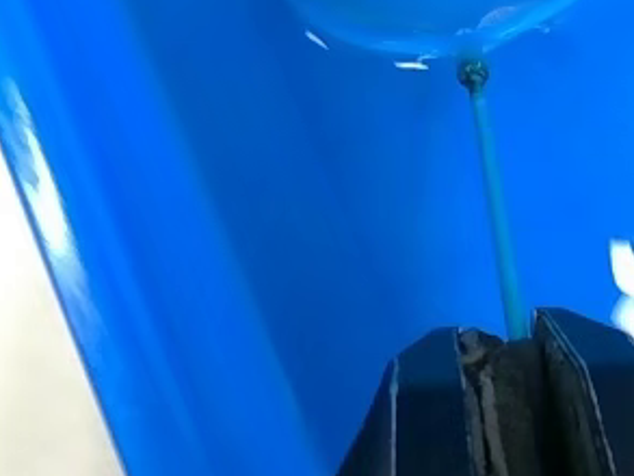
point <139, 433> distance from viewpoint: 0.10m
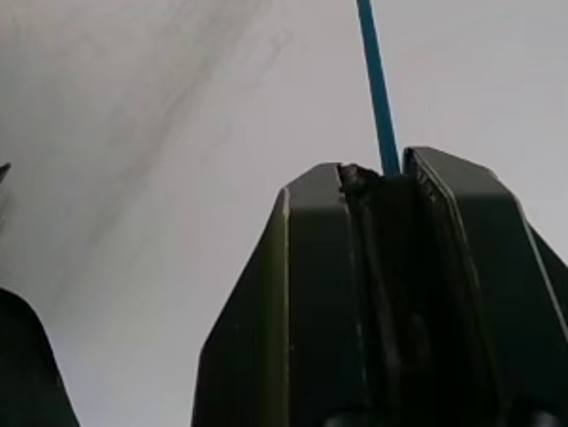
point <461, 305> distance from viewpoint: 0.06m
